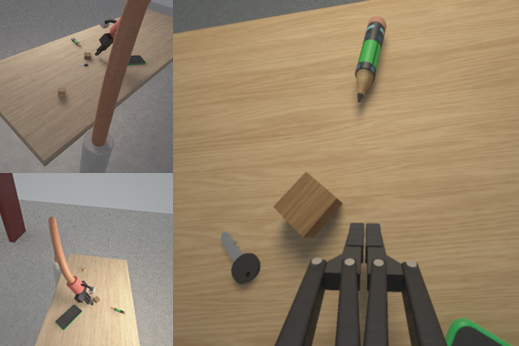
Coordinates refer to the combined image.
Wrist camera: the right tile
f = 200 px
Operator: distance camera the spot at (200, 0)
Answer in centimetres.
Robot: 198.7 cm
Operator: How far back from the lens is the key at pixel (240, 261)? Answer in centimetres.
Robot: 15.4 cm
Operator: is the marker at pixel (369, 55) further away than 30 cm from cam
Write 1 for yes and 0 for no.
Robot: 0
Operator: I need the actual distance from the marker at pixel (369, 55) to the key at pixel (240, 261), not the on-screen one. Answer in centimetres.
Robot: 19.8 cm
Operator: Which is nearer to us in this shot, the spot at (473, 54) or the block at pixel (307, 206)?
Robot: the block at pixel (307, 206)
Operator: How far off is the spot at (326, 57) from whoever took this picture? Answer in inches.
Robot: 8.3 in
